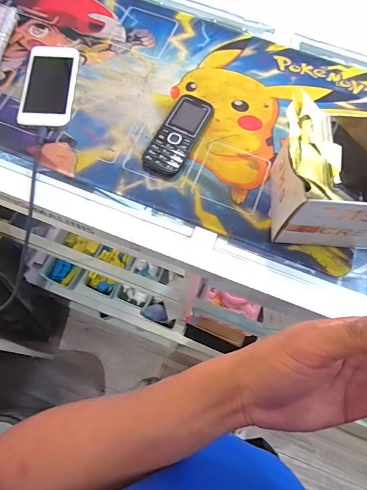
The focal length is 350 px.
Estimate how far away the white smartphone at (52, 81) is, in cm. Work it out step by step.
Opposite edges: (55, 46), (41, 127)
Actual span across the line of sight ~ 10.0 cm
Apparent span = sqrt((55 - 41)**2 + (127 - 46)**2) = 82 px
Depth = focal length * actual span / apparent span = 350 * 10.0 / 82 = 42.7 cm
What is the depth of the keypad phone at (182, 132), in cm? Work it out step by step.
Opposite edges: (200, 99), (154, 174)
Actual span across the line of sight ~ 10.3 cm
Apparent span = sqrt((200 - 154)**2 + (174 - 99)**2) = 88 px
Depth = focal length * actual span / apparent span = 350 * 10.3 / 88 = 41.0 cm
